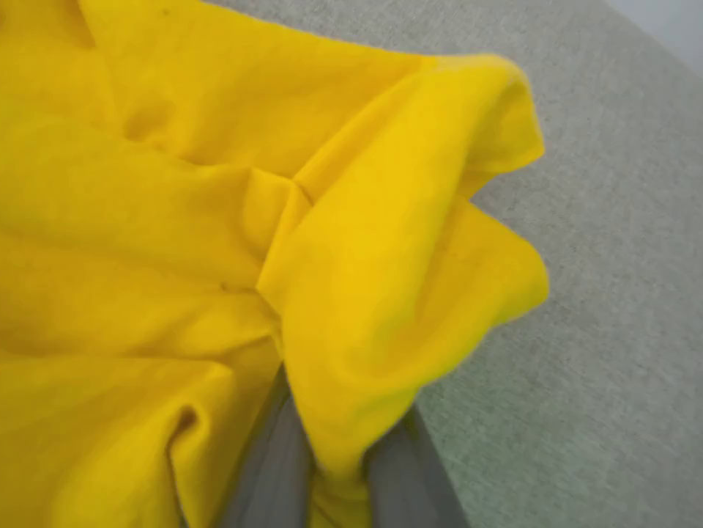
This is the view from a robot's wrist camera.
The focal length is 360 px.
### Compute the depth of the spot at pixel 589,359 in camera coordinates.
12.4 cm

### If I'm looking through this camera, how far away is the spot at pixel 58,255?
8.4 cm

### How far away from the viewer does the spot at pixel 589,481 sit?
11.5 cm

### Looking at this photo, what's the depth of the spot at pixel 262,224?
9.2 cm

